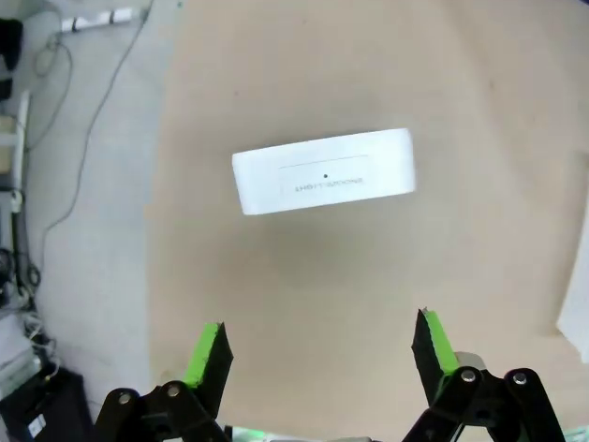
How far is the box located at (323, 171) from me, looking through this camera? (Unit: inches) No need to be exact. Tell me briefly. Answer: That's 9 in.
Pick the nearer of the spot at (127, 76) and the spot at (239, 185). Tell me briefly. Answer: Closer: the spot at (239, 185)
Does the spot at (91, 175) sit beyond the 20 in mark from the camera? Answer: yes
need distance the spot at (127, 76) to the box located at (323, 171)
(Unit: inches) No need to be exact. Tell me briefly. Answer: Around 49 in, point to point.
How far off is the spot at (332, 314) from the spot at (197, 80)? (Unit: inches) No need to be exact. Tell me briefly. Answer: They're about 11 in apart.
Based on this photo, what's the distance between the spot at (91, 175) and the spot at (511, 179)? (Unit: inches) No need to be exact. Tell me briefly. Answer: roughly 55 in
